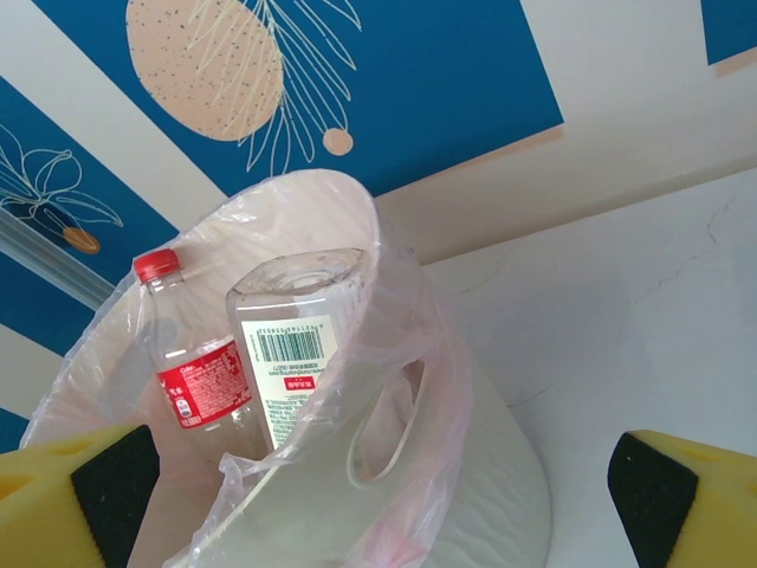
The left/right displacement of the red-capped bottle at x=219, y=399 relative to the tool tip is 4.5 inches left.
Distance from the fingertips to the barcode-labelled bottle at x=292, y=308: 3.6 inches.
The along-axis distance from the fingertips to the red-capped bottle at x=219, y=399 works out to 7.4 inches.
